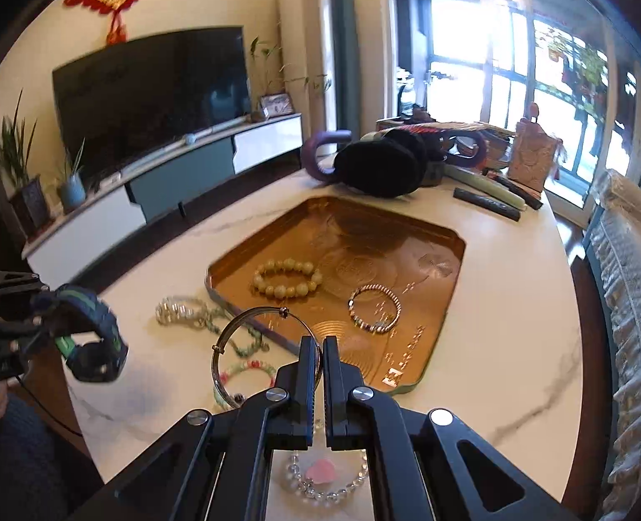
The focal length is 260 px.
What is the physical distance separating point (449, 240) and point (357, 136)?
201.0 centimetres

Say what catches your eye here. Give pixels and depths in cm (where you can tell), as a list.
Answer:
- table (508, 327): 21.6 cm
- thin metal bangle (262, 348)
- tray (441, 310): 24.1 cm

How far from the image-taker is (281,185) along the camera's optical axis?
0.508 m

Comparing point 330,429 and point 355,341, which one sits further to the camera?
point 355,341

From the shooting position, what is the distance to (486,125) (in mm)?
433

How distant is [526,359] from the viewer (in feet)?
0.599

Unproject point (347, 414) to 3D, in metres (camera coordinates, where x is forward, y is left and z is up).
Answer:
(0.071, -0.009, -0.049)

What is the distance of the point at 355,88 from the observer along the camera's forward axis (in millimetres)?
1750

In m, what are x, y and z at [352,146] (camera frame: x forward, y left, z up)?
(0.366, -0.049, 0.176)

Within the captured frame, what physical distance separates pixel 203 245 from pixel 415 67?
3068 millimetres

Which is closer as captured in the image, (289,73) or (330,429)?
(330,429)

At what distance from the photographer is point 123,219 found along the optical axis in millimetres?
872

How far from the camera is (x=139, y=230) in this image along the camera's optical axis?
1049 mm

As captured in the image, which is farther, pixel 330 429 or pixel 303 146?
pixel 303 146

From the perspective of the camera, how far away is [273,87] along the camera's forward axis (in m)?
1.443

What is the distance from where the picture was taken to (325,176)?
469 millimetres

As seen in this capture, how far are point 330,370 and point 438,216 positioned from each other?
378 mm

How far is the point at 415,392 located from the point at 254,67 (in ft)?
5.894
